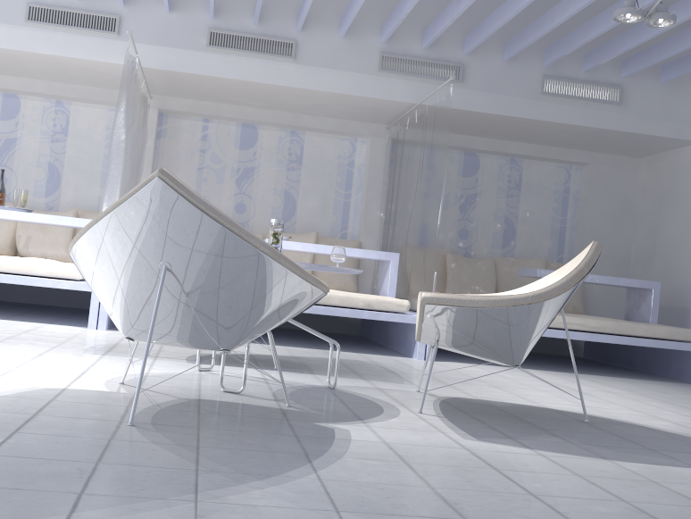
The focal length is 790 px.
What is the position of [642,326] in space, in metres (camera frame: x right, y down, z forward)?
(2.11, 0.48, 5.77)

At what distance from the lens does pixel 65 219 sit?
5.83 meters

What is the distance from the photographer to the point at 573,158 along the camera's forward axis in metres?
7.85

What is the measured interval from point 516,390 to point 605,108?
11.5 ft

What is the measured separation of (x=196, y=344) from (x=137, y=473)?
2.72 ft

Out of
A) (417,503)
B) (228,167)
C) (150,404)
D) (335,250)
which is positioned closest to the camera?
(417,503)

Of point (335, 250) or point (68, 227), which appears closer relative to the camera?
point (335, 250)

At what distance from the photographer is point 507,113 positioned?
6.68m

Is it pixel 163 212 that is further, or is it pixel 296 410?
pixel 296 410

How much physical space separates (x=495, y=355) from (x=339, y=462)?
1.25m

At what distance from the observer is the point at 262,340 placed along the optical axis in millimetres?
5650

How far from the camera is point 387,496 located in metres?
1.82

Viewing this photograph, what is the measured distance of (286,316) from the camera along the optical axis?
2664 millimetres

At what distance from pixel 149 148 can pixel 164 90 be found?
1.83ft

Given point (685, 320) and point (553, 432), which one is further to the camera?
point (685, 320)

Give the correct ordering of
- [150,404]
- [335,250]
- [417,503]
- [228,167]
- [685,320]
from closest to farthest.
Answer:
1. [417,503]
2. [150,404]
3. [335,250]
4. [685,320]
5. [228,167]

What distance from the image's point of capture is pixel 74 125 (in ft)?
23.6

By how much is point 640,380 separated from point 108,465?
476cm

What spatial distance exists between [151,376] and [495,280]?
4769 millimetres

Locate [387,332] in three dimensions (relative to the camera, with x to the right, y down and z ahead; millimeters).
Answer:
(336, 584, 6351)

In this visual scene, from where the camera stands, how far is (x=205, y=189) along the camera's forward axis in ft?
24.3

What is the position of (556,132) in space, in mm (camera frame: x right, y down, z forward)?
(1878, -1131, 7160)

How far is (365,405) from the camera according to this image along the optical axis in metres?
3.15
